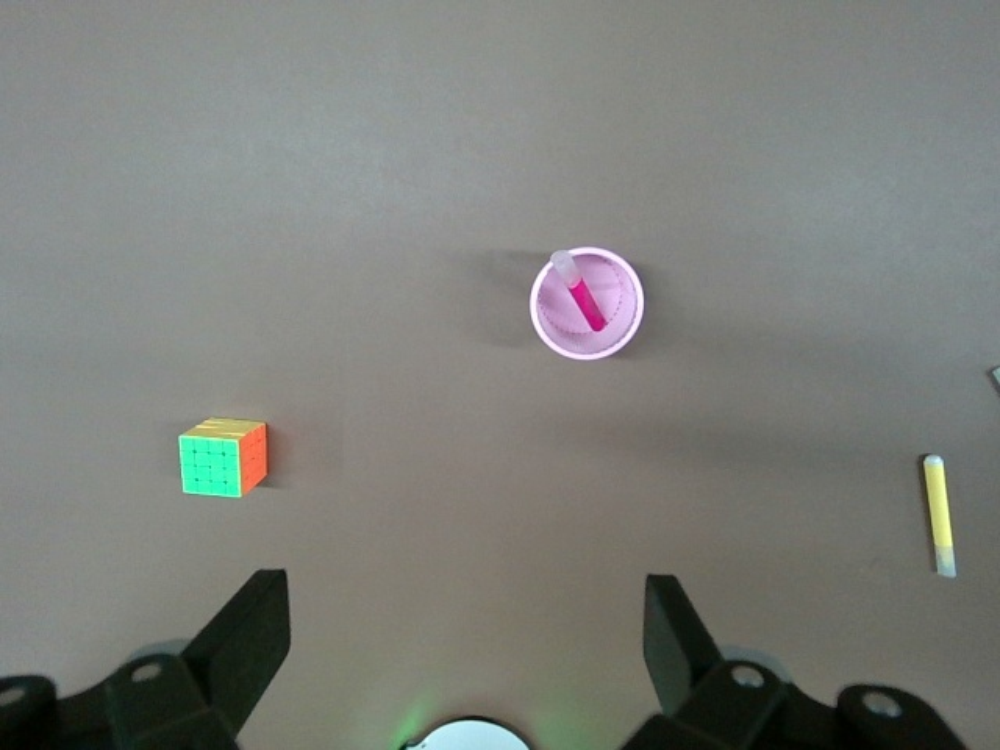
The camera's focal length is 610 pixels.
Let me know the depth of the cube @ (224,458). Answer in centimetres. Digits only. 57.0
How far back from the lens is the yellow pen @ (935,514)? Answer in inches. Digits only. 23.5
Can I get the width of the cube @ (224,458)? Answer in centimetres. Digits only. 8.1
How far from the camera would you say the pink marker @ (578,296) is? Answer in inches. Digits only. 19.8
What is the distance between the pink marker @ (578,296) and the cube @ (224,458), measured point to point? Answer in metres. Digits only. 0.363
